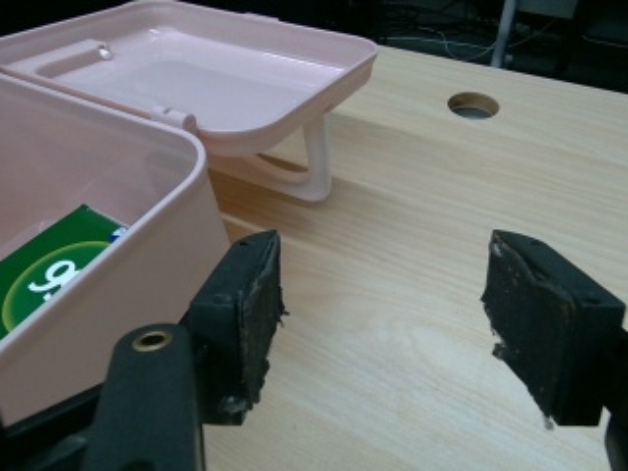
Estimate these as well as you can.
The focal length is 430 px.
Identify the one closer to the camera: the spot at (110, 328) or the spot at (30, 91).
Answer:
The spot at (110, 328).
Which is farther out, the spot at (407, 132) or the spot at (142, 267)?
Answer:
The spot at (407, 132).
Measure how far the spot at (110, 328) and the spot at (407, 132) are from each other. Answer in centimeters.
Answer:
30.6 cm.
